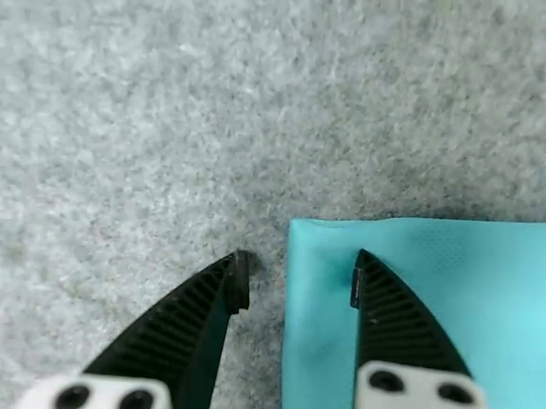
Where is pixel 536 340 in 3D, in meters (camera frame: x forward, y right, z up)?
(0.128, 0.090, -0.047)

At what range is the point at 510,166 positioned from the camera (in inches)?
4.67

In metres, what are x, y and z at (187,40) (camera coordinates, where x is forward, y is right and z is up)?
(0.101, -0.020, 0.041)

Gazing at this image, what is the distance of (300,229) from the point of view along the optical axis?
0.386 feet

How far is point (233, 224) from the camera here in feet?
0.387

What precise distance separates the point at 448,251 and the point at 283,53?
0.078 meters

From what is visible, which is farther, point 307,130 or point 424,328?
point 307,130

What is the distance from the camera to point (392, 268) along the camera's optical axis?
12.1cm

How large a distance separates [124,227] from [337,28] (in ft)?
0.271

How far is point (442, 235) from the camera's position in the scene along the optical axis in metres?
0.119

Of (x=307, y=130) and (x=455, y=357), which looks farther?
(x=307, y=130)

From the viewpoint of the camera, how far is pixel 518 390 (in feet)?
0.435

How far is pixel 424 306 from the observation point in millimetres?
96

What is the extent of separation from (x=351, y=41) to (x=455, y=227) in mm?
64

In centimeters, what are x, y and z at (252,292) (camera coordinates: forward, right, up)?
(12.6, -0.4, -3.0)

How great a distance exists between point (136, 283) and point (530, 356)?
13.2cm

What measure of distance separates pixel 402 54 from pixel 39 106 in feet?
0.325

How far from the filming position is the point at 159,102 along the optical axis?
0.106m

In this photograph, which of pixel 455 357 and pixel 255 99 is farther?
pixel 255 99

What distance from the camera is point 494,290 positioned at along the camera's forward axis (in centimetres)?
12.3

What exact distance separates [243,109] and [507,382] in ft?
0.416
